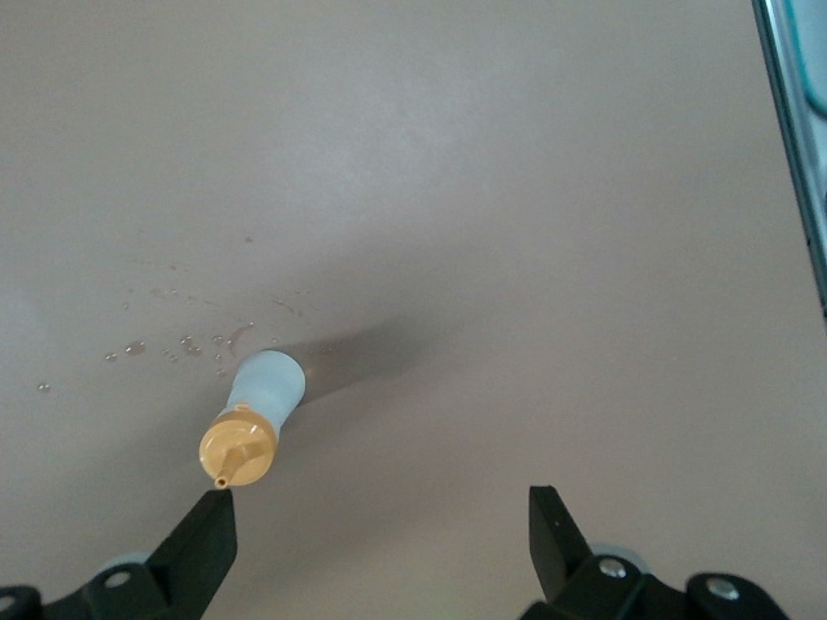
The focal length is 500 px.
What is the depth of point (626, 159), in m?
0.518
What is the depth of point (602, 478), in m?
0.592
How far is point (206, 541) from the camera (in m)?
0.128
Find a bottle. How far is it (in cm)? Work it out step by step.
Pixel: (239, 442)
Endpoints: (225, 408), (278, 434)
Size in pixels = √((278 - 225)² + (434 - 408)²) = 59 px
True size ≈ 4.7 cm
Distance from the camera = focal length · true size / size in pixels = 500 · 4.7 / 59 = 39.8 cm
